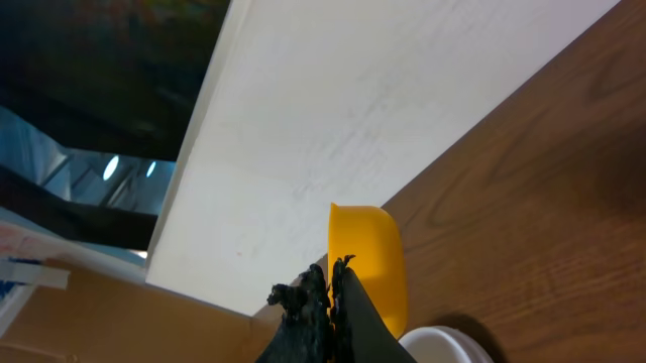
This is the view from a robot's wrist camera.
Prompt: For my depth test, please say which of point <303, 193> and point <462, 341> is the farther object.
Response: point <303, 193>

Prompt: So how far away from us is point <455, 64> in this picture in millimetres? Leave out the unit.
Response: 422

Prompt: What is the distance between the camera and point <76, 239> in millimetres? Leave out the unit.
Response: 943

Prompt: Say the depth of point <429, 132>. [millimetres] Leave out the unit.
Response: 496

